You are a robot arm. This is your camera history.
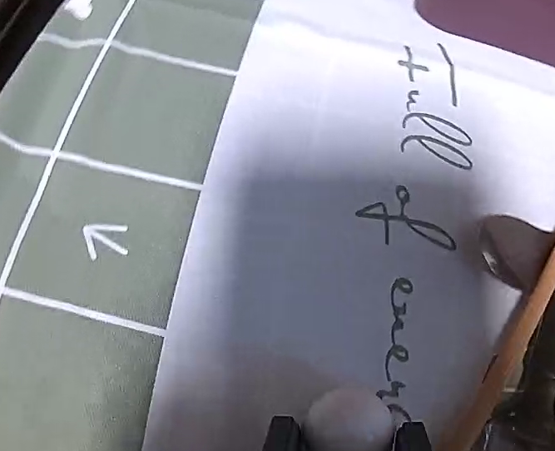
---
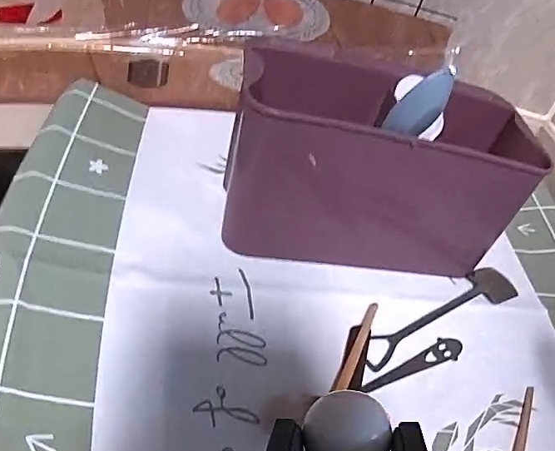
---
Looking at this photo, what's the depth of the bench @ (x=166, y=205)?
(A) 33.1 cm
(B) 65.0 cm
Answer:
(A)
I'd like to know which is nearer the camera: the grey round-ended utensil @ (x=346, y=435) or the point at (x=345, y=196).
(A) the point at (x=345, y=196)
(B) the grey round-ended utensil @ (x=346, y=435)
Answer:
(B)
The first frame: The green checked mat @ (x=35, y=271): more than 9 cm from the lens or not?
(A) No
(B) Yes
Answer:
(B)
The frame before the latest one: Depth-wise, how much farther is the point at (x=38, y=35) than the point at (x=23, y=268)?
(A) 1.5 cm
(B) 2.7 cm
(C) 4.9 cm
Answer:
(C)
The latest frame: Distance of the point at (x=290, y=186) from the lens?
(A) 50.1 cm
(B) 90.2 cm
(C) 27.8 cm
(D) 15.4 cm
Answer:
(C)
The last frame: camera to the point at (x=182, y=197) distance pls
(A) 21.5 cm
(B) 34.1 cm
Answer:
(B)
